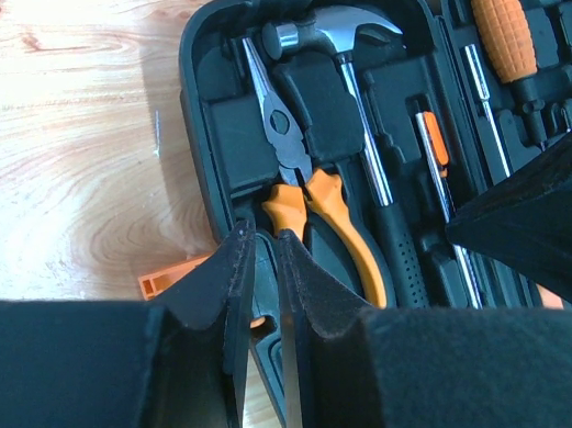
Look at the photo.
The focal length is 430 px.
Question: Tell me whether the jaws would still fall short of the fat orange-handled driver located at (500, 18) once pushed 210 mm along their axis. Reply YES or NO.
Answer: NO

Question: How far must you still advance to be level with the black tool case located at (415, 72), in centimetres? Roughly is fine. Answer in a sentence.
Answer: In the gripper's forward direction, the gap from the tips to the black tool case located at (415, 72) measures 11 cm.

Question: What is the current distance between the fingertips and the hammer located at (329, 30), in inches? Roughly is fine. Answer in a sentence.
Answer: The straight-line distance between the gripper tips and the hammer located at (329, 30) is 5 in.

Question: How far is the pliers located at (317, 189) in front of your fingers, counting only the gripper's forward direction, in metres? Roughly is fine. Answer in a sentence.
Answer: Projected onto the approach axis, the distance from the fingertips to the pliers located at (317, 189) comes to 0.05 m.

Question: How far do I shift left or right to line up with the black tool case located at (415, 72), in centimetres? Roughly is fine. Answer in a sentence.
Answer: I need to move sideways to line up with the black tool case located at (415, 72), and the move is 8 cm right.

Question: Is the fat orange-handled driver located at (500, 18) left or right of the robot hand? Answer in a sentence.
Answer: To grasp the fat orange-handled driver located at (500, 18), the jaws have to slide right.

